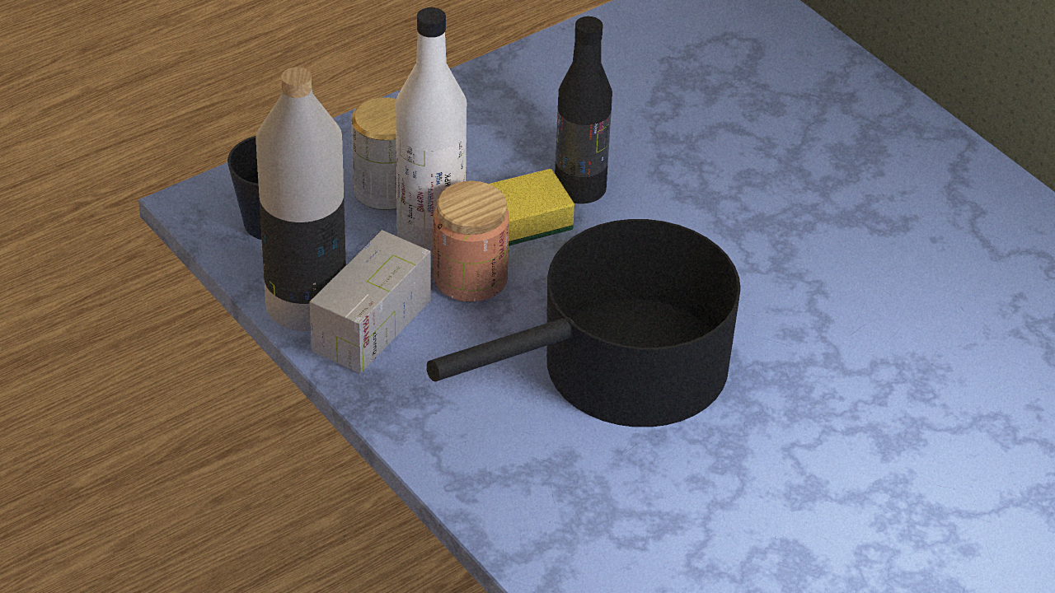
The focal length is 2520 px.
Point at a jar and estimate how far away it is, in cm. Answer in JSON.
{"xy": [471, 241], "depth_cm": 268.0}
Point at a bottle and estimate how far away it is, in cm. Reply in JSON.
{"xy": [584, 118], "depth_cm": 278.8}
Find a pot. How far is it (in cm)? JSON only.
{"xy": [633, 307], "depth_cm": 274.2}
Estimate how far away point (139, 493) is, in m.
3.69
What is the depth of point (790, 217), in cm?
286.6
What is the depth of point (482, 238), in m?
2.68
